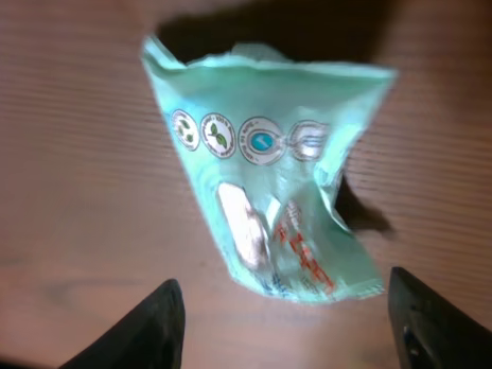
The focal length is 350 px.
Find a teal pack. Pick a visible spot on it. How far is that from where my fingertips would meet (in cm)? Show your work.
Where the fingertips would meet: at (276, 303), depth ≈ 9.5 cm
Teal pack: at (269, 115), depth ≈ 10.2 cm
Forward = object depth - fingertip depth = 10.2 - 9.5 = 0.7 cm
Right of the fingertips ≈ -0.2 cm
Down from the fingertips ≈ -5.3 cm
Distance = sqrt(forward^2 + right^2 + down^2) = sqrt(0.7^2 + (-0.2)^2 + (-5.3)^2) = 5.3 cm
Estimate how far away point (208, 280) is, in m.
0.215
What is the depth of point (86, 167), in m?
0.176
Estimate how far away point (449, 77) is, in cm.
11.6
